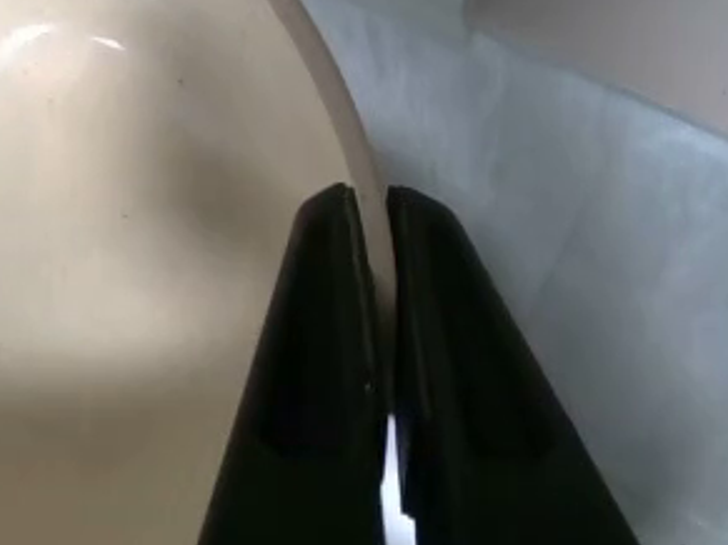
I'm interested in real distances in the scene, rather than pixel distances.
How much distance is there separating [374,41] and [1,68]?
0.51m

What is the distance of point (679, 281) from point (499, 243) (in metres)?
0.13

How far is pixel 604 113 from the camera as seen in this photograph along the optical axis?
24.78 inches

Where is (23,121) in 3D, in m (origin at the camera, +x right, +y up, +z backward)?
(-0.079, 0.035, -0.183)

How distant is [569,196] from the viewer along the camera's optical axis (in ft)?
2.07

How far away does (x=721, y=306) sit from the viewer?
2.023 feet

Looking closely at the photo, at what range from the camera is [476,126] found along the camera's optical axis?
641mm

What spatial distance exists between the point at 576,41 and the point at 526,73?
11.9 cm

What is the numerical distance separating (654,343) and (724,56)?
219mm

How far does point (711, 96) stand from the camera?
1.669 feet

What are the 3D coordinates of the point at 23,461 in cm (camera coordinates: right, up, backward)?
(-7.8, -4.3, -18.4)

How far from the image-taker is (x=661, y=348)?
62.4cm

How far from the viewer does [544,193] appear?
634 mm

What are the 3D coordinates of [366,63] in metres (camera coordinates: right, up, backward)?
(0.001, 0.169, -0.654)

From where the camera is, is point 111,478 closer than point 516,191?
Yes

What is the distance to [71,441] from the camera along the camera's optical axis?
7.28 inches

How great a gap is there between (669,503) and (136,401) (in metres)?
0.54

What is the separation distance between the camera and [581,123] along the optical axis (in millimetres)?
630

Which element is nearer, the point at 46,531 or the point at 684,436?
the point at 46,531

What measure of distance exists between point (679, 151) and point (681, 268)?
0.09 meters
